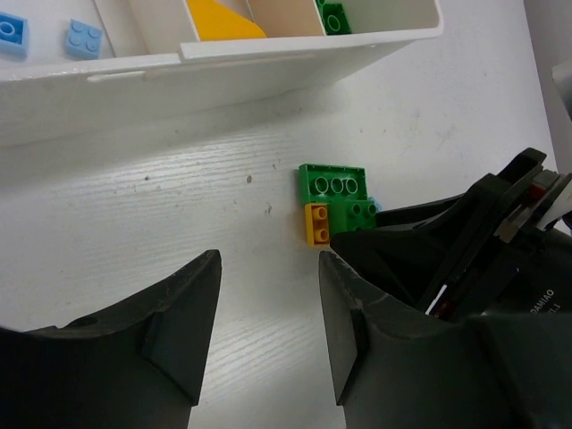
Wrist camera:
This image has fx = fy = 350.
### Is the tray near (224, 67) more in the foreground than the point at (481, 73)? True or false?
True.

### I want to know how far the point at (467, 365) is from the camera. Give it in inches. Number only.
1.5

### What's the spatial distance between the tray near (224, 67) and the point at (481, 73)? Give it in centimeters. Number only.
43.0

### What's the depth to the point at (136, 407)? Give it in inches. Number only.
2.8

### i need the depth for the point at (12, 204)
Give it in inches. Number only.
6.9

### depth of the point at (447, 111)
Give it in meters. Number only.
0.404

